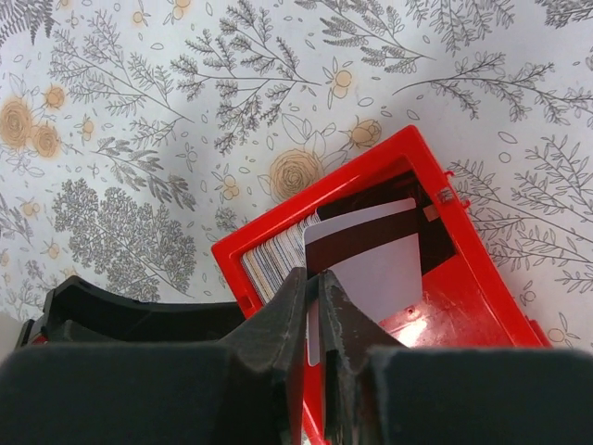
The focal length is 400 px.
Which of the surface at (272, 346) and the surface at (590, 158) is at the greater distance from the camera? -> The surface at (590, 158)
Depth of the surface at (76, 224) from the viewer? -> 356 millimetres
Between the surface at (76, 224) and the surface at (290, 297), what's the distance? -> 311 millimetres
Is the surface at (579, 78) more in the foreground than the surface at (290, 297)? Yes or no? -> No
Please tell me the depth of the surface at (243, 238) as seen from the camera. -> 204 millimetres
What's the camera's distance to the surface at (372, 232)? -> 167 millimetres
Not the pixel distance, the real one: how far is the surface at (579, 78) from the surface at (372, 232)? -> 151 millimetres
